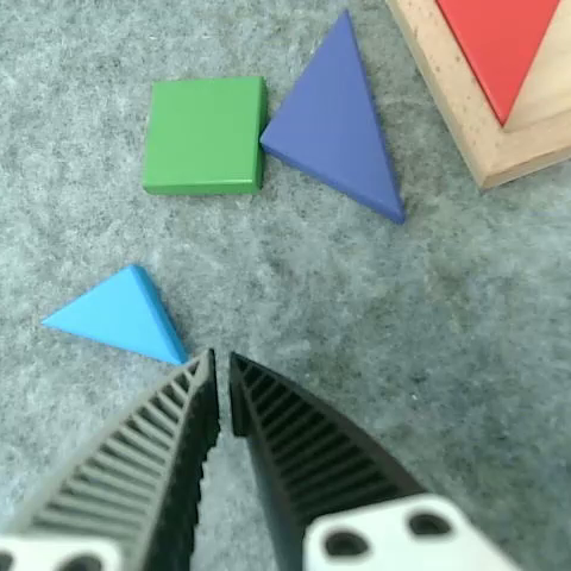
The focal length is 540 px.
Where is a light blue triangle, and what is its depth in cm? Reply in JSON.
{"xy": [118, 314], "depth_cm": 15.0}
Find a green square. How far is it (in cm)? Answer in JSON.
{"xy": [202, 133], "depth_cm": 16.1}
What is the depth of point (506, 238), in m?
0.144
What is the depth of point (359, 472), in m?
0.086
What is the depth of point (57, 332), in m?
0.161
